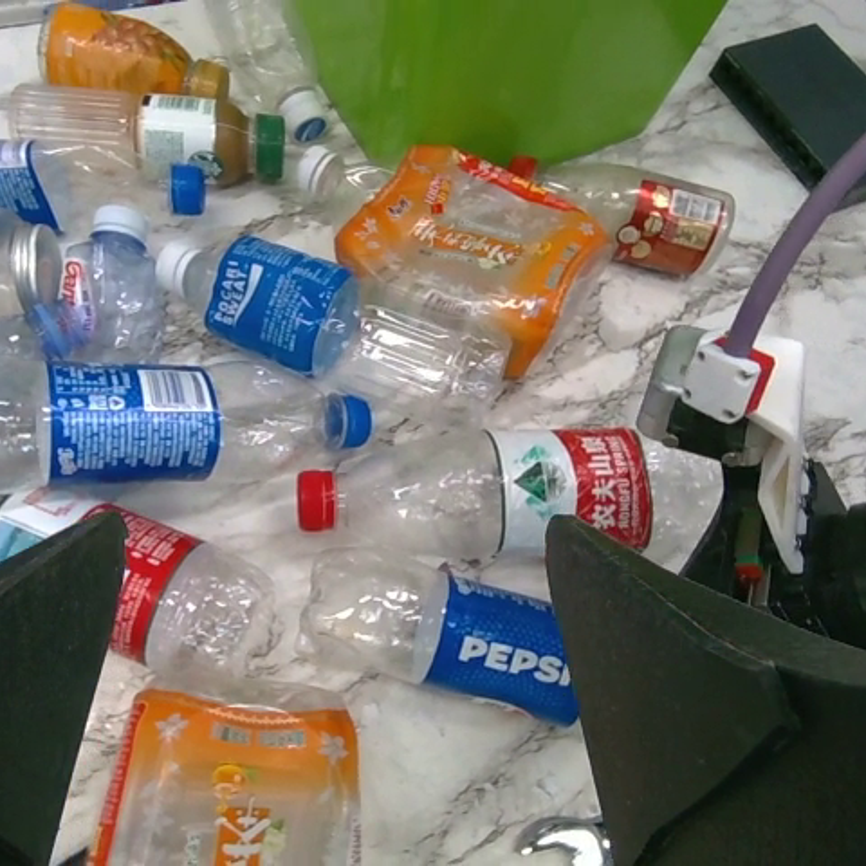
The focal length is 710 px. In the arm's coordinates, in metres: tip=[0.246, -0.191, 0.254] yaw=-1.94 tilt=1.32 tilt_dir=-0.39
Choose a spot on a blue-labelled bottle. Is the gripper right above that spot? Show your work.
Blue-labelled bottle: pixel (285, 305)
Spot straight below the gripper: (309, 680)
Offset right in the picture ≈ -0.021 m
Offset up in the picture ≈ 0.185 m
Picture right, in the arm's axes = (cos(yaw), sin(yaw)) = (cos(-1.94), sin(-1.94)) = (-0.361, -0.933)
Picture up, in the arm's axes = (-sin(yaw), cos(yaw)) = (0.933, -0.361)
Move = offset right × picture right + offset up × picture up = -0.021 × (-0.361, -0.933) + 0.185 × (0.933, -0.361) = (0.180, -0.047) m
Goal = tip + move = (0.246, -0.191) + (0.180, -0.047) = (0.426, -0.238) m
Distance to move = √(0.180² + (-0.047)²) = 0.186 m
Lined up (within 0.02 m)? 0.186 ≥ 0.02, so no
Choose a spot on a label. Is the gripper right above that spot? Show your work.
Label: pixel (127, 423)
Spot straight below the gripper: (309, 680)
Offset right in the picture ≈ -0.087 m
Offset up in the picture ≈ 0.098 m
Picture right, in the arm's axes = (cos(yaw), sin(yaw)) = (cos(-1.94), sin(-1.94)) = (-0.361, -0.933)
Picture up, in the arm's axes = (-sin(yaw), cos(yaw)) = (0.933, -0.361)
Move = offset right × picture right + offset up × picture up = -0.087 × (-0.361, -0.933) + 0.098 × (0.933, -0.361) = (0.123, 0.046) m
Goal = tip + move = (0.246, -0.191) + (0.123, 0.046) = (0.369, -0.145) m
Distance to move = √(0.123² + 0.046²) = 0.131 m
Lined up (within 0.02 m)? 0.131 ≥ 0.02, so no
